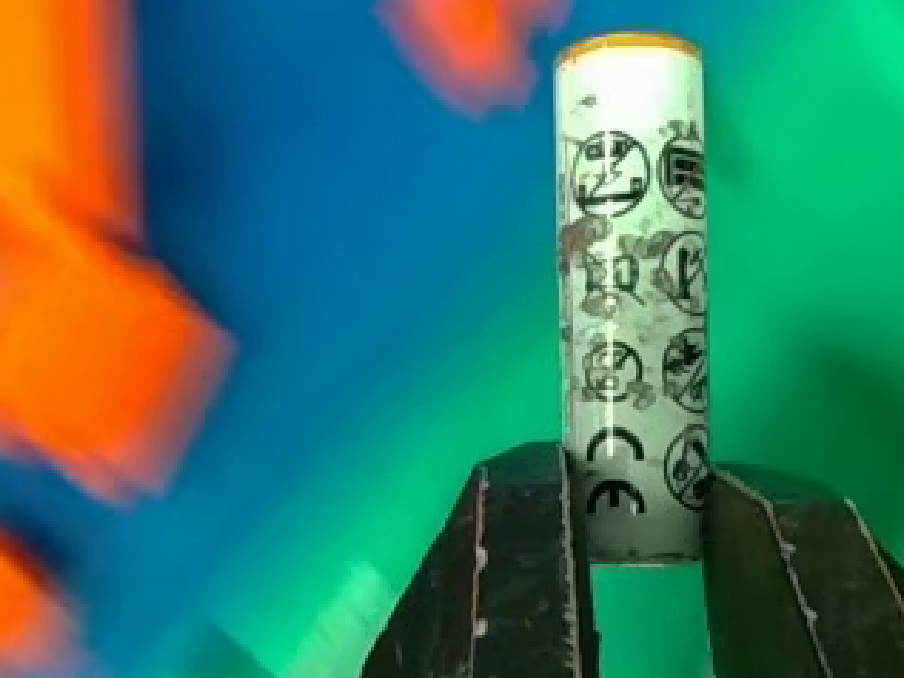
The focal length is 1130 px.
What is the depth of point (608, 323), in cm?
10.4
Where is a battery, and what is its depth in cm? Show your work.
Position in the image: (631, 86)
Opposite edges: (627, 32), (640, 559)
Span in pixels = sqrt((640 - 627)^2 + (559 - 32)^2) = 527 px
True span: about 4.9 cm
Depth = focal length * true span / span in pixels = 1130 * 4.9 / 527 = 10.5 cm
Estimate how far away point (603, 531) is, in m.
0.104
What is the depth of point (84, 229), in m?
0.150
